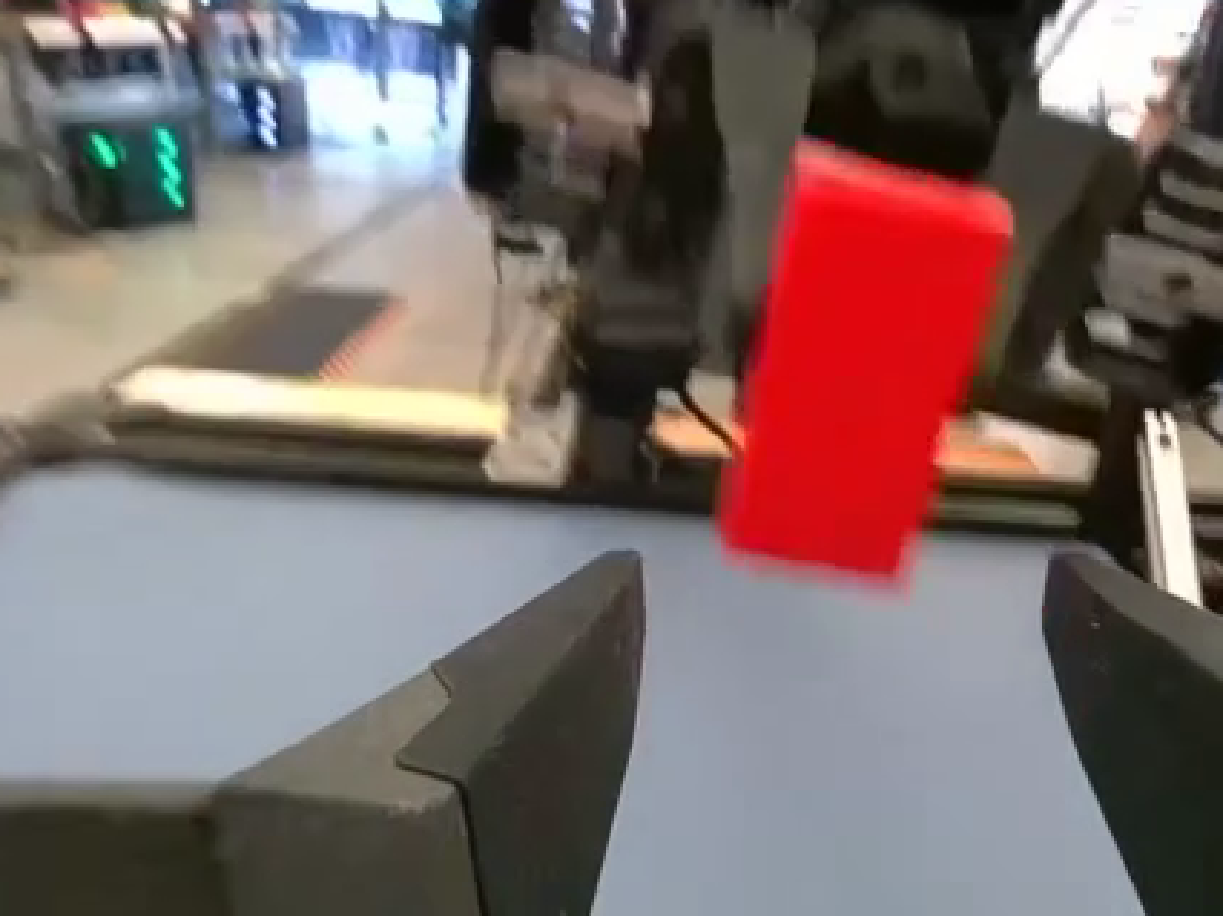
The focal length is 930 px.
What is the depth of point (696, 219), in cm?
20.6
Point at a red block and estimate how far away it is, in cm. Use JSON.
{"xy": [894, 234], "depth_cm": 12.8}
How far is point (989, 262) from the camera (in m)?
0.129
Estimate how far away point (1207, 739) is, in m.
0.072
